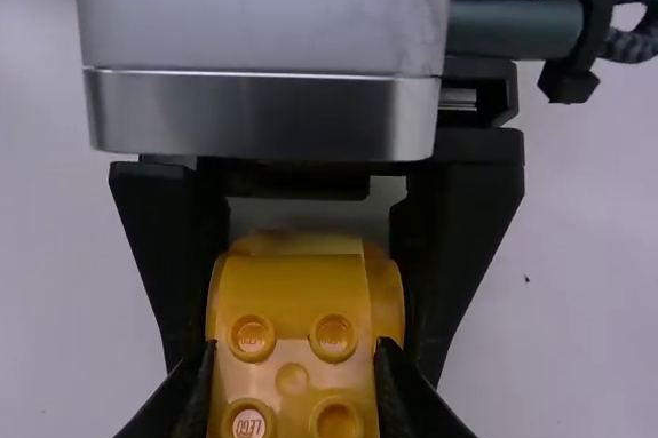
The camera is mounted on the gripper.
In the image from the wrist camera, what shift lines the gripper up on the paler yellow block? (in centimetres)
Answer:
0.1 cm right and 1.3 cm up
